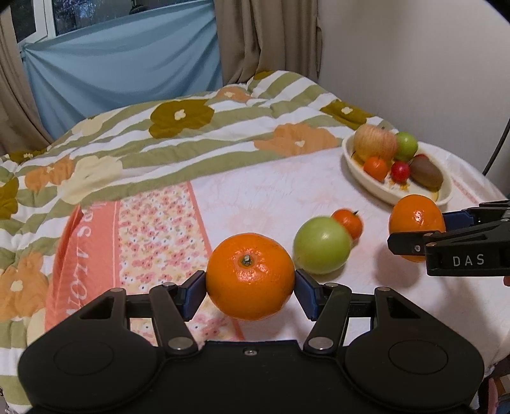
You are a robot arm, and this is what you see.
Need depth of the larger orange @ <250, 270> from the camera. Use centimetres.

around 12.8 cm

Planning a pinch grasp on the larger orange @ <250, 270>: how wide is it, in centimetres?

around 5.2 cm

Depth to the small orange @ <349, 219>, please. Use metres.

around 0.233 m

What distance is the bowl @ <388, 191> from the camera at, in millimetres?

around 255 mm

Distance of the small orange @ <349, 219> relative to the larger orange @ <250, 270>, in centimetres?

around 14.9 cm

